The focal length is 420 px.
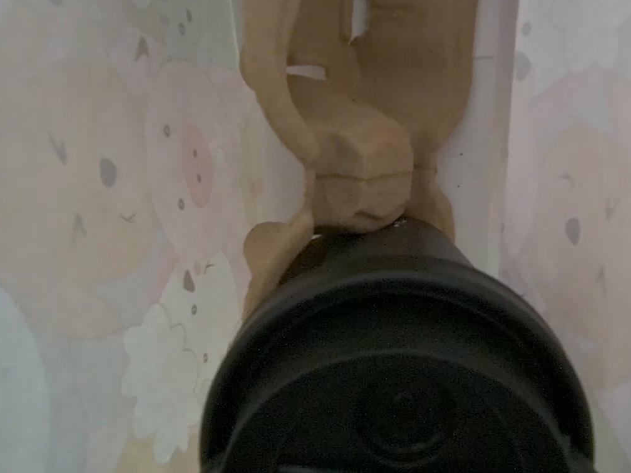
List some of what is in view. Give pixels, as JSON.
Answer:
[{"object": "pulp tray", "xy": [362, 160]}]

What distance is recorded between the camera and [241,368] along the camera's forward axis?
7.5 cm

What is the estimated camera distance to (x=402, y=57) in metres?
0.150

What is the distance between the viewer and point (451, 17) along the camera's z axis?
0.141 metres

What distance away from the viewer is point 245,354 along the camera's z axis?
0.244 ft

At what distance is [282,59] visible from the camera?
10.5 cm
